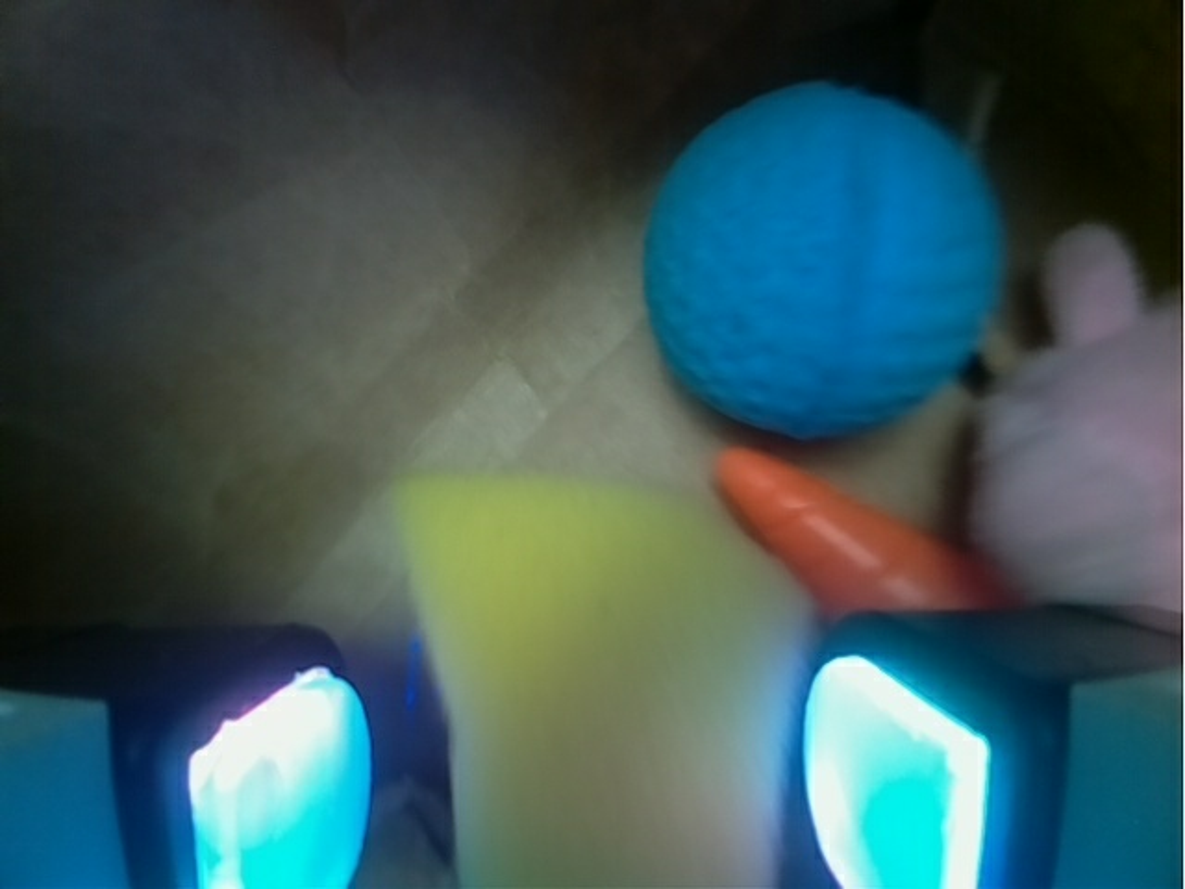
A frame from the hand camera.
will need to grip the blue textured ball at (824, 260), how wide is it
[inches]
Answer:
1.5 in
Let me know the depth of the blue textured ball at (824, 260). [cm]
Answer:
5.6 cm
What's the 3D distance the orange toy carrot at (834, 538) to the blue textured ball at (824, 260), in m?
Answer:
0.034 m
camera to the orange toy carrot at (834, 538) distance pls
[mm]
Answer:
73 mm
